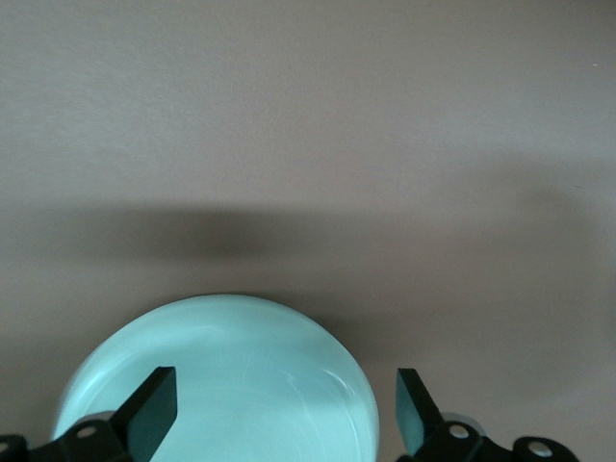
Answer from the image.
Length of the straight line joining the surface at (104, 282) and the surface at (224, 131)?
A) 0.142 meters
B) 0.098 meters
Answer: B)
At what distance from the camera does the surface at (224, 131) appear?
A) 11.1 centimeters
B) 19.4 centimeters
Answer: B)
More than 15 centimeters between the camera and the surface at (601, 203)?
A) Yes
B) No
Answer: A)
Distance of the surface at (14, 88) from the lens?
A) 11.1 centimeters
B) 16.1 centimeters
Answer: B)
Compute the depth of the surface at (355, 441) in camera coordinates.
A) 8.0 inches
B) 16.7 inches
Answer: A)
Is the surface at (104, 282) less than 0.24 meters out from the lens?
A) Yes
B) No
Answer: A)
